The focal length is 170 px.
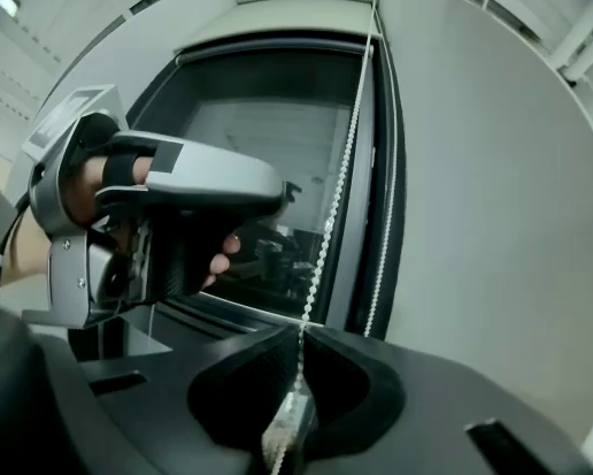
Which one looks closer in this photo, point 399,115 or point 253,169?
point 253,169

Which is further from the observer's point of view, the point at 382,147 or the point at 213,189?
the point at 382,147

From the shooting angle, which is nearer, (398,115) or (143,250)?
(143,250)

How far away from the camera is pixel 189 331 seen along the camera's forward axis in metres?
0.283

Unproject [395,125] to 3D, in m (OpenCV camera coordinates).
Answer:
(0.183, -0.206, 0.261)

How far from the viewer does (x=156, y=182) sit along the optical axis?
0.250 feet

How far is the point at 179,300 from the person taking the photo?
291mm

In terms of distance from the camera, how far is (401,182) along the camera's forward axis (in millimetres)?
238

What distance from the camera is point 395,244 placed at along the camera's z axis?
225mm

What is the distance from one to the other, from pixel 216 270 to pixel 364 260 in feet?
0.728

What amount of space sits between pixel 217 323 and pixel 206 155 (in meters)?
0.291

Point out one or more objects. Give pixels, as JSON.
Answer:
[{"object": "chain", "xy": [332, 207]}]

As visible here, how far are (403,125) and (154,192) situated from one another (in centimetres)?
37.6

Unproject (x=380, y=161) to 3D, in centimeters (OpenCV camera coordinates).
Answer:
(15.0, -13.5, 27.5)

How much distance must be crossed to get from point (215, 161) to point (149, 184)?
0.038 m

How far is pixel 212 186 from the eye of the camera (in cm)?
8.9

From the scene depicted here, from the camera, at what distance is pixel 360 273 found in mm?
262

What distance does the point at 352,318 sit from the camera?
0.251 metres
